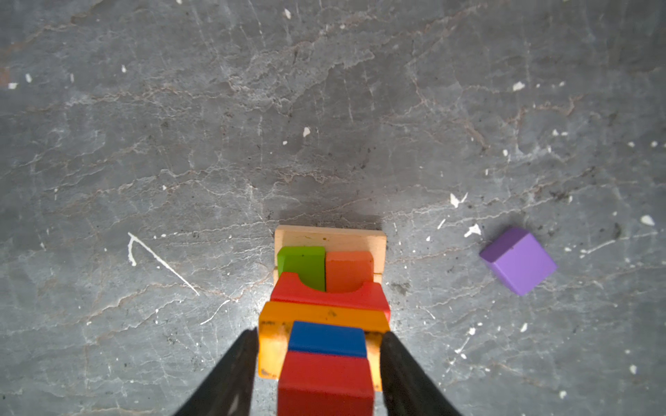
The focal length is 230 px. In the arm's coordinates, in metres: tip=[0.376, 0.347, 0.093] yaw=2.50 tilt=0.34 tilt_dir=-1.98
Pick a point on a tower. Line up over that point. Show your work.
Tower: pixel (328, 281)
Going straight down, the gripper lands at: (316, 341)
Error right in the picture ≈ 0.004 m
Error up in the picture ≈ 0.002 m
Picture right, in the arm's axes = (cos(yaw), sin(yaw)) = (cos(2.50), sin(2.50)) = (-0.801, 0.598)
Picture up, in the arm's axes = (-sin(yaw), cos(yaw)) = (-0.598, -0.801)
Move = error right × picture right + error up × picture up = 0.004 × (-0.801, 0.598) + 0.002 × (-0.598, -0.801) = (-0.004, 0.001) m
New position = tip + move = (0.376, 0.347) + (-0.004, 0.001) = (0.372, 0.348) m
Distance to move = √((-0.004)² + 0.001²) = 0.004 m
Lined up already (within 0.02 m)? 0.004 < 0.02, so yes
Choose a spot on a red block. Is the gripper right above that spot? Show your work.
Red block: pixel (324, 381)
Going straight down, the gripper lands at: (316, 341)
Error right in the picture ≈ 0.005 m
Error up in the picture ≈ 0.002 m
Picture right, in the arm's axes = (cos(yaw), sin(yaw)) = (cos(2.50), sin(2.50)) = (-0.801, 0.598)
Picture up, in the arm's axes = (-sin(yaw), cos(yaw)) = (-0.598, -0.801)
Move = error right × picture right + error up × picture up = 0.005 × (-0.801, 0.598) + 0.002 × (-0.598, -0.801) = (-0.005, 0.001) m
New position = tip + move = (0.376, 0.347) + (-0.005, 0.001) = (0.371, 0.348) m
Distance to move = √((-0.005)² + 0.001²) = 0.005 m
Lined up (within 0.02 m)? 0.005 < 0.02, so yes
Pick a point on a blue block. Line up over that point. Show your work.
Blue block: pixel (325, 338)
Going straight down, the gripper lands at: (316, 341)
Error right in the picture ≈ 0.004 m
Error up in the picture ≈ 0.004 m
Picture right, in the arm's axes = (cos(yaw), sin(yaw)) = (cos(2.50), sin(2.50)) = (-0.801, 0.598)
Picture up, in the arm's axes = (-sin(yaw), cos(yaw)) = (-0.598, -0.801)
Move = error right × picture right + error up × picture up = 0.004 × (-0.801, 0.598) + 0.004 × (-0.598, -0.801) = (-0.006, -0.001) m
New position = tip + move = (0.376, 0.347) + (-0.006, -0.001) = (0.370, 0.346) m
Distance to move = √((-0.006)² + (-0.001)²) = 0.006 m
Lined up already (within 0.02 m)? 0.006 < 0.02, so yes
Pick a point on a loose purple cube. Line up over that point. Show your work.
Loose purple cube: pixel (518, 260)
Going straight down, the gripper lands at: (316, 341)
Error right in the picture ≈ 0.125 m
Error up in the picture ≈ 0.011 m
Picture right, in the arm's axes = (cos(yaw), sin(yaw)) = (cos(2.50), sin(2.50)) = (-0.801, 0.598)
Picture up, in the arm's axes = (-sin(yaw), cos(yaw)) = (-0.598, -0.801)
Move = error right × picture right + error up × picture up = 0.125 × (-0.801, 0.598) + 0.011 × (-0.598, -0.801) = (-0.107, 0.066) m
New position = tip + move = (0.376, 0.347) + (-0.107, 0.066) = (0.269, 0.413) m
Distance to move = √((-0.107)² + 0.066²) = 0.126 m
Lined up already (within 0.02 m)? 0.126 ≥ 0.02, so no
